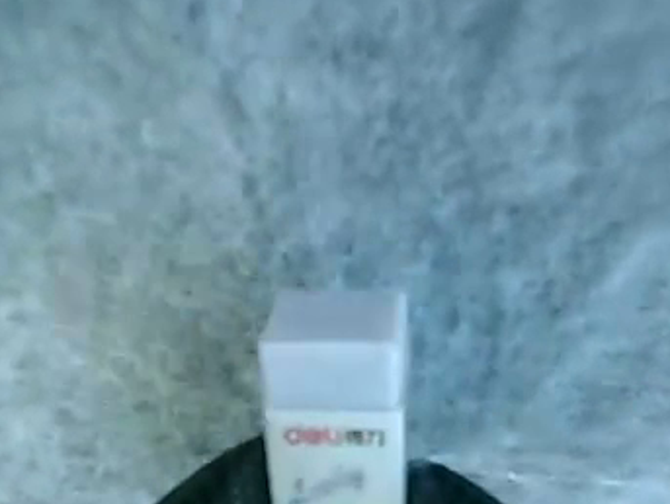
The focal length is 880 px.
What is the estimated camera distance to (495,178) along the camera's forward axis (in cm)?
12.1

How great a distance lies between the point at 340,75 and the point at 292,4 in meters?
0.01

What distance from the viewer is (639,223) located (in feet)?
0.40

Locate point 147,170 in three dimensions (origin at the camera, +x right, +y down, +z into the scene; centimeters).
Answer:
(-2.6, -1.1, 12.4)

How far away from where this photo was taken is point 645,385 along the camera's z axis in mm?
130

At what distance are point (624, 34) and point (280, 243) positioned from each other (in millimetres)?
54

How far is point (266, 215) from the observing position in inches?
4.91

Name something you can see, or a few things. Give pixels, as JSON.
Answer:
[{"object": "eraser", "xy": [336, 362]}]

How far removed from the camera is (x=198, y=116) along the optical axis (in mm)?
121

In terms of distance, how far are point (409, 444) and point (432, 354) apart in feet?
0.05

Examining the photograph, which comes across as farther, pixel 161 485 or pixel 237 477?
pixel 161 485

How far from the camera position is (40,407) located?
13.7 cm

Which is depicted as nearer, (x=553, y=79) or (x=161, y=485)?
(x=553, y=79)

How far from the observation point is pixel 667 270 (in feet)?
0.40

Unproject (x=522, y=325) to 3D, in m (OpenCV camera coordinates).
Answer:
(0.028, 0.011, 0.128)

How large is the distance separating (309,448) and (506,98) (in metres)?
0.05

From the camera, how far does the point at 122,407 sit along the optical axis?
0.447ft
